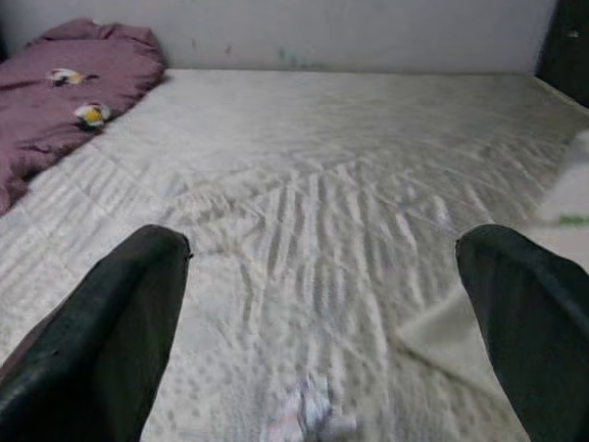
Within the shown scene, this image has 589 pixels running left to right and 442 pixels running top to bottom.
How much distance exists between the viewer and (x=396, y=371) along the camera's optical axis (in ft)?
1.425

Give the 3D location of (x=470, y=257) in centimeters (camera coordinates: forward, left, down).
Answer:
(10.0, -4.2, 0.9)

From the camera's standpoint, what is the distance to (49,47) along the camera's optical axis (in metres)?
1.262

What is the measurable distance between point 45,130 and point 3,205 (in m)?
0.280

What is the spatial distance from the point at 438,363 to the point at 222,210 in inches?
16.12

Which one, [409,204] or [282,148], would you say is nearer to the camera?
[409,204]

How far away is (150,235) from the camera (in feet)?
0.289

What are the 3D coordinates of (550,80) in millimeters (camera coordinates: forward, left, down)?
(1218, -759, -417)

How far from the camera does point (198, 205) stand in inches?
27.61

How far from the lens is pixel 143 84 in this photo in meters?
1.179

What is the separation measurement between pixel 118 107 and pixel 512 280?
112.8 centimetres

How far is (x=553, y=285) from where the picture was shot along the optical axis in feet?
0.230

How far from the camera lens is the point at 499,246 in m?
0.087

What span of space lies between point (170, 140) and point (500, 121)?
2.559 feet

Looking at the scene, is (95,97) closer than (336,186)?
No

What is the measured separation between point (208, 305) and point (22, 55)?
117.3 centimetres

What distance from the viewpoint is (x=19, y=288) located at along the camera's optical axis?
54.5 centimetres

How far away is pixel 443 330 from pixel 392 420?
10.2cm

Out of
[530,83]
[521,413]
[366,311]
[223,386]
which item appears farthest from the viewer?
[530,83]

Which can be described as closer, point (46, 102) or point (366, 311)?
point (366, 311)

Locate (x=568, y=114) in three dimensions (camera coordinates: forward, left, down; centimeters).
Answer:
(103.0, -68.5, -26.6)

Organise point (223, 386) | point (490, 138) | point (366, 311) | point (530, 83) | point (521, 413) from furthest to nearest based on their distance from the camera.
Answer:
point (530, 83)
point (490, 138)
point (366, 311)
point (223, 386)
point (521, 413)

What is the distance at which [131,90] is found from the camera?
112.9cm
